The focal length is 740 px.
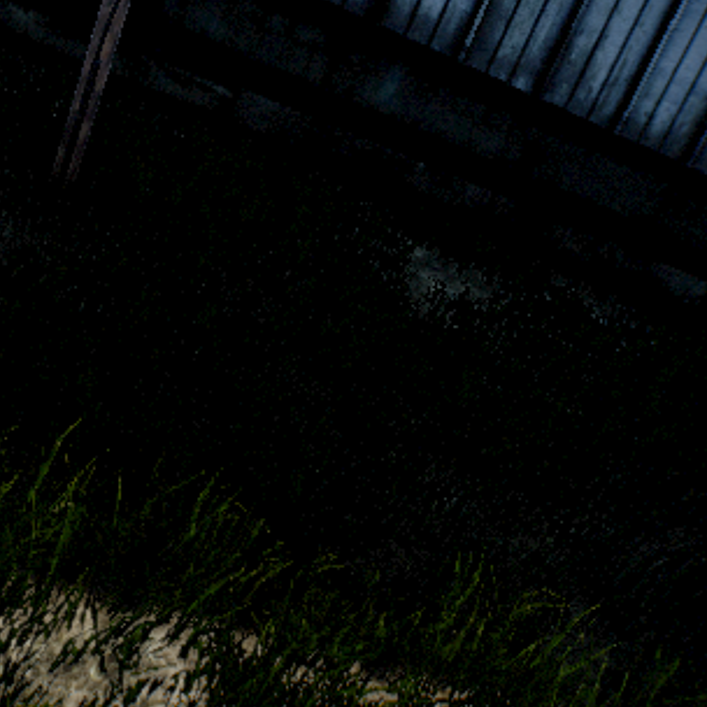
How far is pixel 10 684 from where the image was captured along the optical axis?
3038 millimetres

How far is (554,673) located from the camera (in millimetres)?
4451

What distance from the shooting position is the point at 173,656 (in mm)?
3725

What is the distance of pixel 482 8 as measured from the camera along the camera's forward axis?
10930mm

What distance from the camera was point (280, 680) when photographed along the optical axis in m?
3.64
